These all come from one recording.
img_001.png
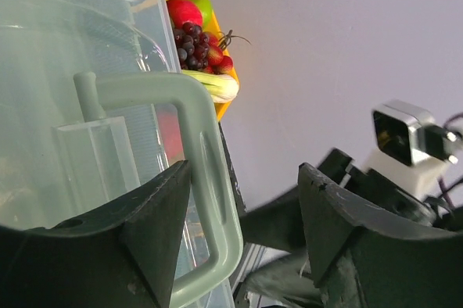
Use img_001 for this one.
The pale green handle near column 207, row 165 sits 1.8 centimeters from the gripper's fingertips.
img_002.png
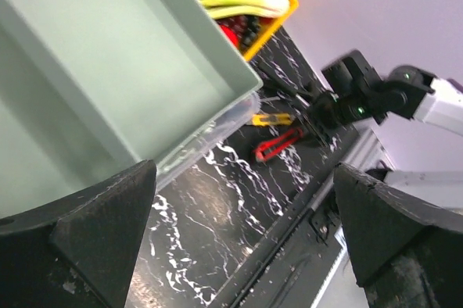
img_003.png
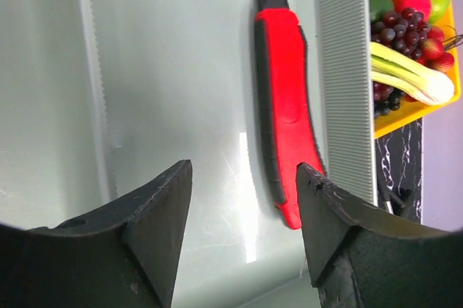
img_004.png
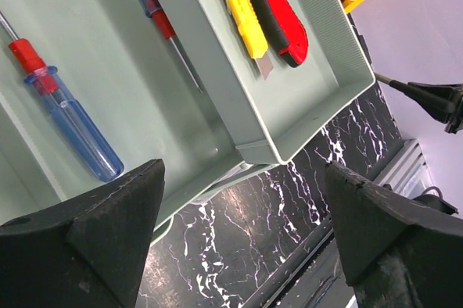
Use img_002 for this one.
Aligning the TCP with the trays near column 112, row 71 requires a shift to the left.
